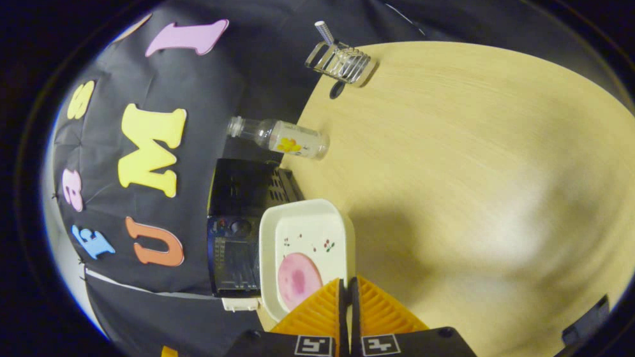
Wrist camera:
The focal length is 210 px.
the white tray at pixel 307,233 z-depth ... 7.5 in
point 281,210 depth from viewpoint ... 8.4 in
depth excess of point 374,221 over point 410,227 ... 1.6 in
point 260,196 depth from viewpoint ... 12.9 in
point 408,231 compared to point 392,183, nearer ... Point 408,231
